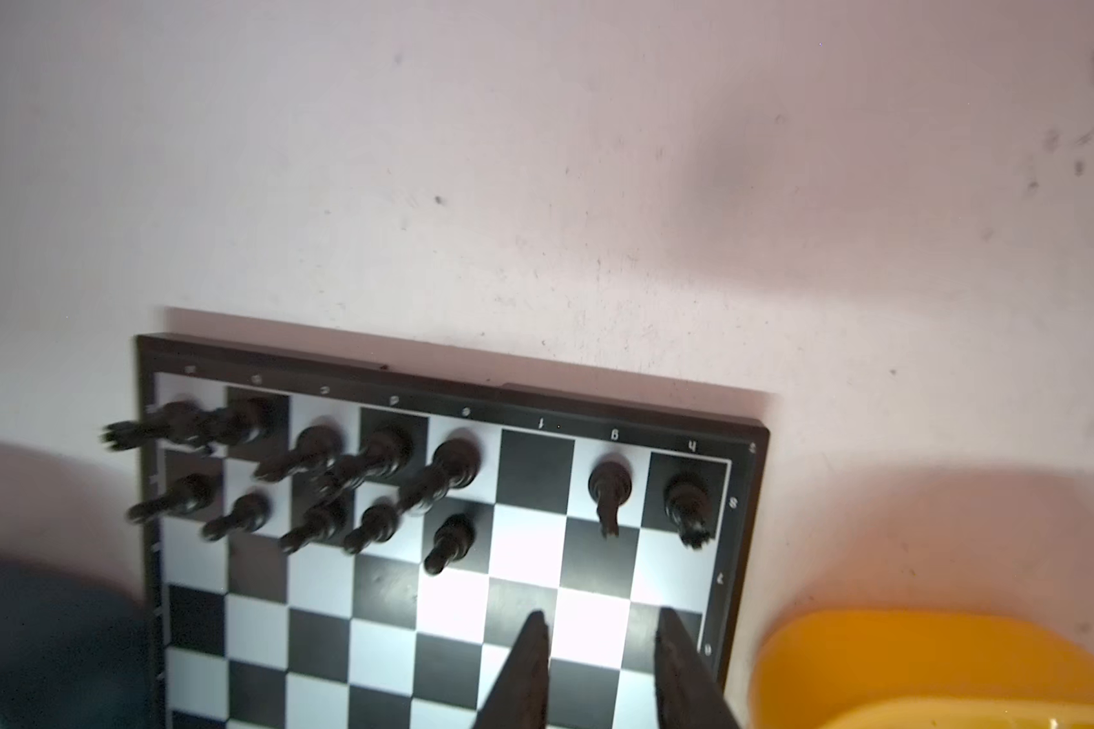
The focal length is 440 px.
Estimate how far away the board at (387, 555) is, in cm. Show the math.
Real size ≈ 28.0 cm
Edges: (146, 555), (746, 555)
Size in pixels = 746 - 146 = 600 px
Distance = focal length · real size / size in pixels = 440 · 28.0 / 600 = 20.5 cm
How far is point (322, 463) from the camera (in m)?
0.184
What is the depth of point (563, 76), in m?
0.179
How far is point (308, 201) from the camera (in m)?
0.196
